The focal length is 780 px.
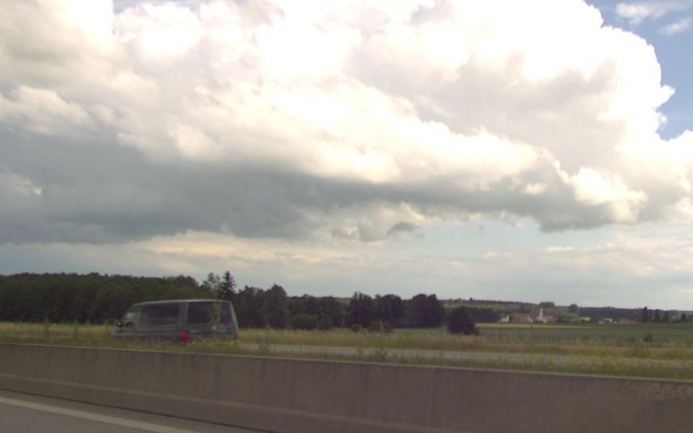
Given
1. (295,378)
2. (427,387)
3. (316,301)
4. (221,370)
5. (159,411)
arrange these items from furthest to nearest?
(316,301)
(159,411)
(221,370)
(295,378)
(427,387)

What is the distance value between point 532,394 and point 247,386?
4.44 metres

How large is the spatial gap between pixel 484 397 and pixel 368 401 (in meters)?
1.62

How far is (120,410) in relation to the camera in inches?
481

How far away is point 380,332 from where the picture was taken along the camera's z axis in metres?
11.1

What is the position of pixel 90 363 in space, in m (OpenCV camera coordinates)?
(-4.27, 2.45, 13.74)

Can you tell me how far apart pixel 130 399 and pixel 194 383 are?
171 centimetres

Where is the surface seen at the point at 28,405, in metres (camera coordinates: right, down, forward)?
(-5.15, 3.03, 13.37)

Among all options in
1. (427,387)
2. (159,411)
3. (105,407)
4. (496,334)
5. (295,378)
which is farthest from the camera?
(496,334)

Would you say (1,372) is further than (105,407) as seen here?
Yes

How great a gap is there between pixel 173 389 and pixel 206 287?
5.46 feet

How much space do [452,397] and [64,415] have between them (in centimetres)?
680

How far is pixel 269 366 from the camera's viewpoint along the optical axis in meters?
9.97

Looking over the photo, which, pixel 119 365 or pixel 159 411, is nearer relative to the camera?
pixel 159 411

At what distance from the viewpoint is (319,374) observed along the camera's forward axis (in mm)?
9231

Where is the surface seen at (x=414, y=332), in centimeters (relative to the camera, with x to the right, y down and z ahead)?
(351, 578, 3972)

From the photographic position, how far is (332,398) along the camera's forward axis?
894cm

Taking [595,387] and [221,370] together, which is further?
[221,370]

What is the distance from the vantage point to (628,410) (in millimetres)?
6172

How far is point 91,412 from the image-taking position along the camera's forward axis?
11966mm

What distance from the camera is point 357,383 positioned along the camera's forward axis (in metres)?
8.69

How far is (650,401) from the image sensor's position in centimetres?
602

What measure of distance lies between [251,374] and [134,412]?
2.79m
